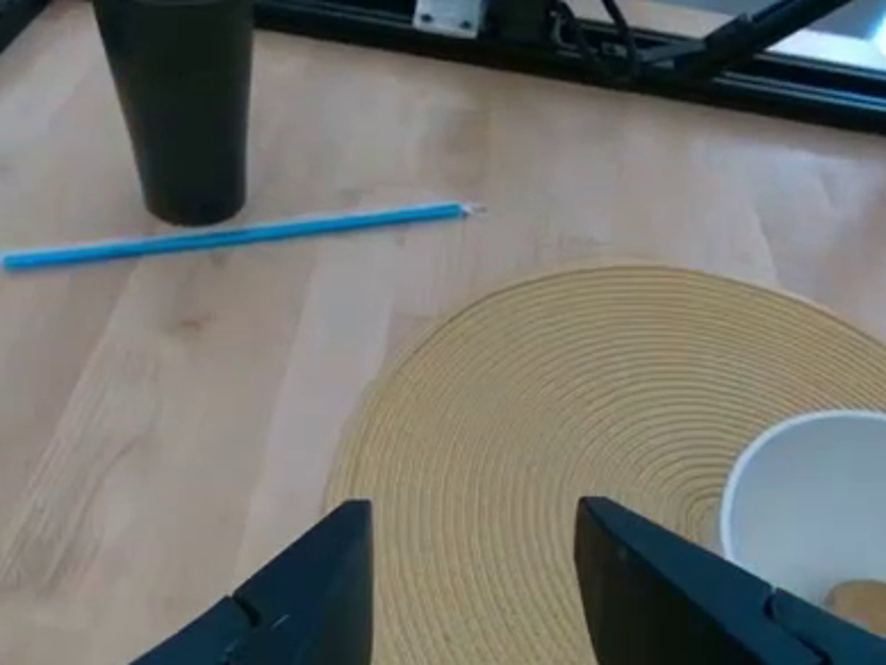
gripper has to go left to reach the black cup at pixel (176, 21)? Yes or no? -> Yes
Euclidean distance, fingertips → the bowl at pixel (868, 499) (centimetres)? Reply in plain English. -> The straight-line distance between the gripper tips and the bowl at pixel (868, 499) is 27.5 centimetres.
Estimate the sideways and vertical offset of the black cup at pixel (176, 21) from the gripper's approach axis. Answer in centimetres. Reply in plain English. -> To center the black cup at pixel (176, 21) on the tool axis, the gripper moves 11.2 centimetres to the left and 10.0 centimetres up.
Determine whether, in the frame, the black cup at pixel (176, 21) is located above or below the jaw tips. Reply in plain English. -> The black cup at pixel (176, 21) appears above the jaw tips in the frame.
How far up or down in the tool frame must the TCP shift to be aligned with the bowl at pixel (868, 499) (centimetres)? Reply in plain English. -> In the end effector's frame, the vertical correction needed to align with the bowl at pixel (868, 499) is 9.2 centimetres down.
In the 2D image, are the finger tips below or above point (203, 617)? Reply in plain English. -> The finger tips appear above point (203, 617) in the 2D image.
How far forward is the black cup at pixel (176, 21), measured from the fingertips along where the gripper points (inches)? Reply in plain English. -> Along where the gripper points, the separation between its tips and the black cup at pixel (176, 21) is 10.5 inches.
